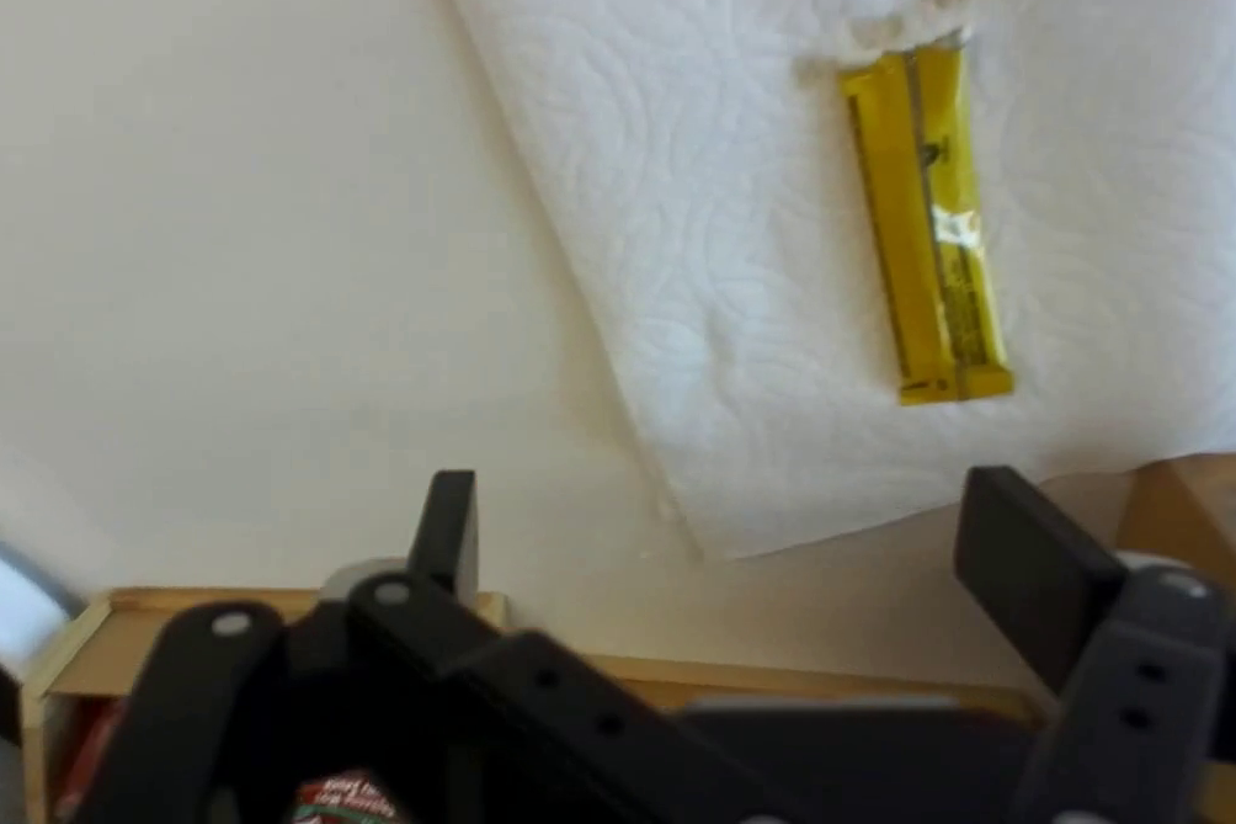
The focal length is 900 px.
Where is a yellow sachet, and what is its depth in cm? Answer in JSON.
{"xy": [905, 92], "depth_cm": 21.6}
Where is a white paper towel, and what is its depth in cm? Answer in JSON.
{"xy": [1151, 37], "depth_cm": 20.1}
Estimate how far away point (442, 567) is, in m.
0.13
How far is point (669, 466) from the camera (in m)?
0.28
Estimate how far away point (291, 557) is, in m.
0.34
